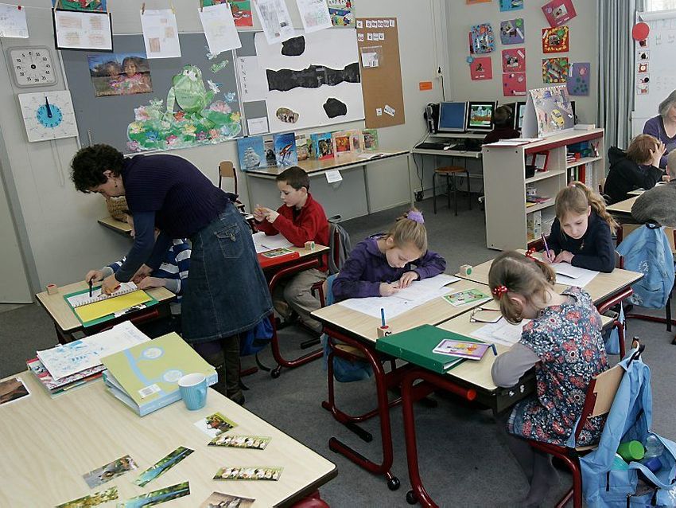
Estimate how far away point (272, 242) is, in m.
3.760
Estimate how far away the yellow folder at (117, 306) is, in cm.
270.9
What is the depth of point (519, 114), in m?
6.641
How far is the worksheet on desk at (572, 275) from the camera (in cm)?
271.9
